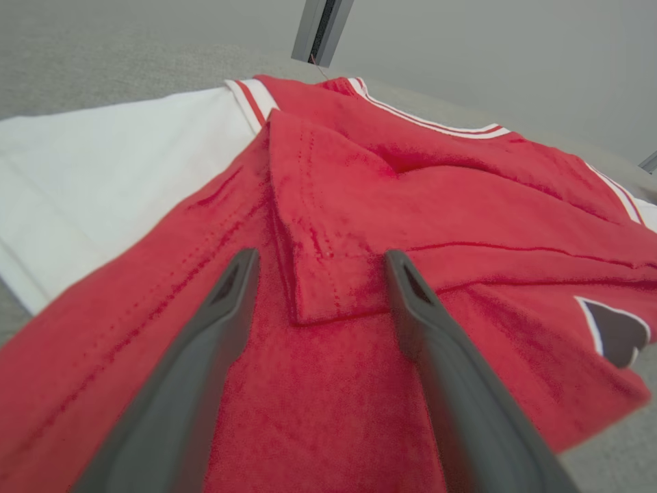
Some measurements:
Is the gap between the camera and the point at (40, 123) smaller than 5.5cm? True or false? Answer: false
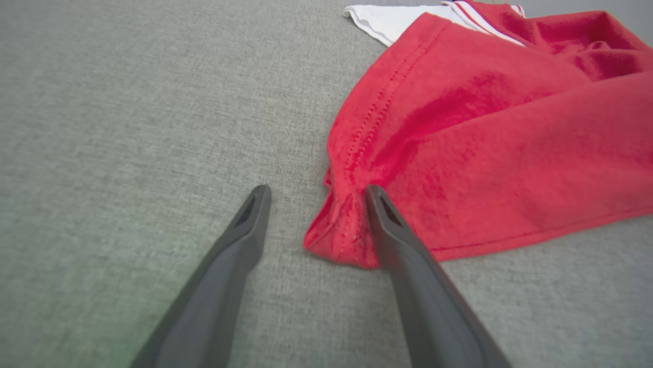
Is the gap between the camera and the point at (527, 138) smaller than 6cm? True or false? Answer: false
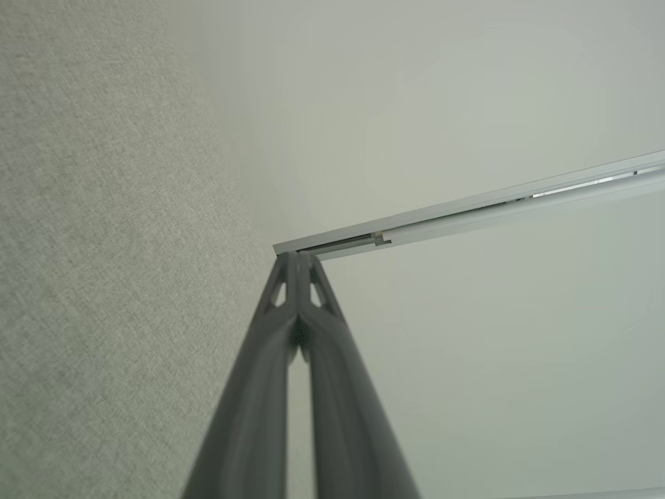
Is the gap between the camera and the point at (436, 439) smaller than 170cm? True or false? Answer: true
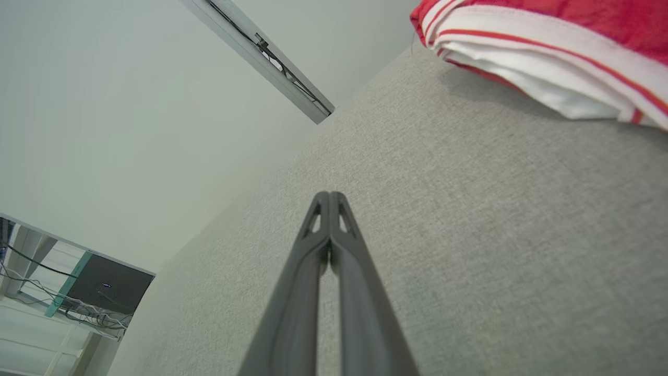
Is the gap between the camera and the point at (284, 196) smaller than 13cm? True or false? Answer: false
